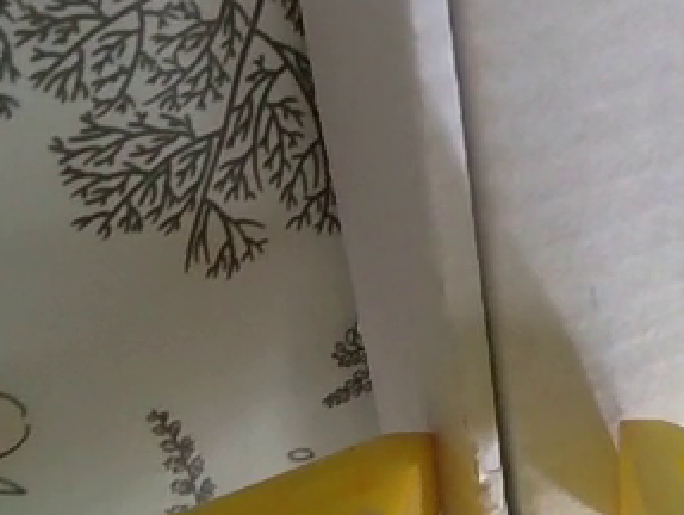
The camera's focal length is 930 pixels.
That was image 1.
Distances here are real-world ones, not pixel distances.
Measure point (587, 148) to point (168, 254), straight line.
~4.5 centimetres

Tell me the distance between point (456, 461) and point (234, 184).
~3.6 centimetres

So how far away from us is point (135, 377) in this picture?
~10.3 centimetres

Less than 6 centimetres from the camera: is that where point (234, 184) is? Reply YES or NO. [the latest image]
NO

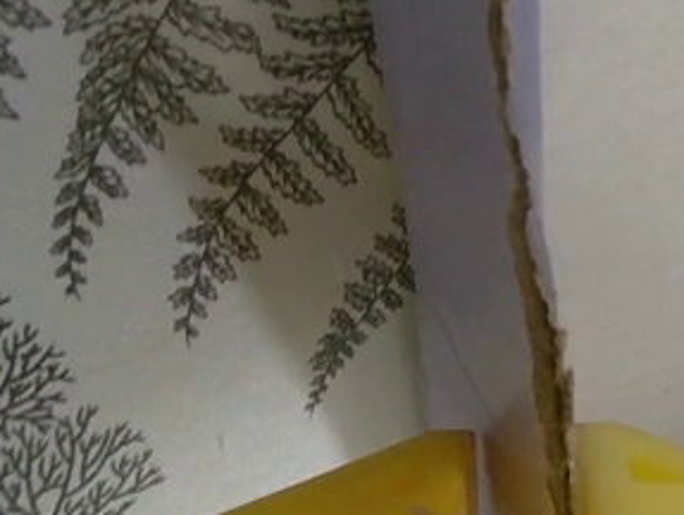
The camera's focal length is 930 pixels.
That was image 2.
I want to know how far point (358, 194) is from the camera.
~10.2 centimetres

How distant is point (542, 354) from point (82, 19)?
~5.1 centimetres

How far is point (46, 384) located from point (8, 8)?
~3.7 centimetres

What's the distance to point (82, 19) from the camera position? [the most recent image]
~8.5 centimetres

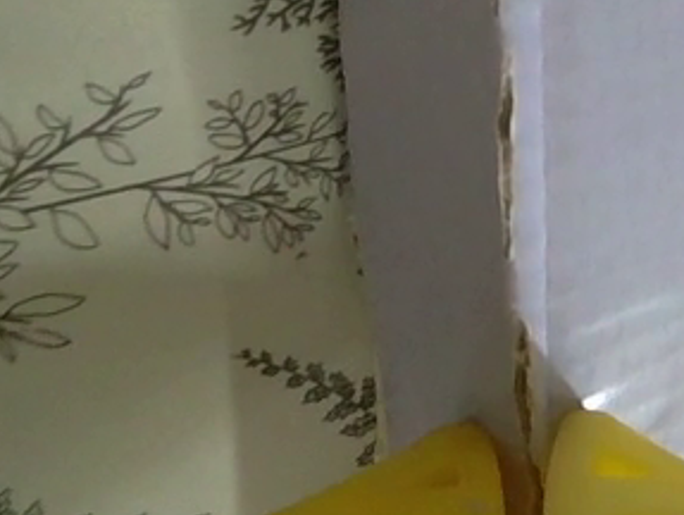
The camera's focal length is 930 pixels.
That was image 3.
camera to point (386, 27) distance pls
~9.1 centimetres

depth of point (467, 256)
~9.0 centimetres

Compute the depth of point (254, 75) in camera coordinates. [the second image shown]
~9.2 centimetres

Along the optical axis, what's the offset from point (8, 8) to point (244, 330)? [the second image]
~2.1 centimetres

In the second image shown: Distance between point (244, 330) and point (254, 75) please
~2.8 centimetres

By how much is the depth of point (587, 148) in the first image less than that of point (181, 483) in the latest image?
2.7 centimetres

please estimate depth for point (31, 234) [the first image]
~9.5 centimetres

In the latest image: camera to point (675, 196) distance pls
~9.2 centimetres

